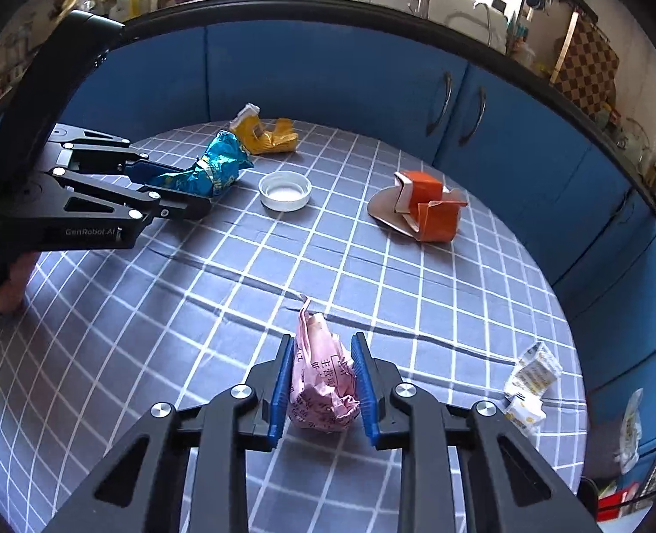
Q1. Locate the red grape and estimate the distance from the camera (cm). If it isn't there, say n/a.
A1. n/a

Q2. Where in the image do you see a small white crumpled wrapper, and how far from the camera (in cm)? If it isn't there, say n/a.
A2. (528, 382), 12cm

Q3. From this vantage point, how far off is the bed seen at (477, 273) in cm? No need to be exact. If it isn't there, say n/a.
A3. n/a

Q4. Where in the image can you see the crumpled pink paper wrapper? If it isn't there, say n/a.
A4. (321, 382)

Q5. Distance of point (253, 184) from the lens in cm? No need to be exact.
A5. 21cm

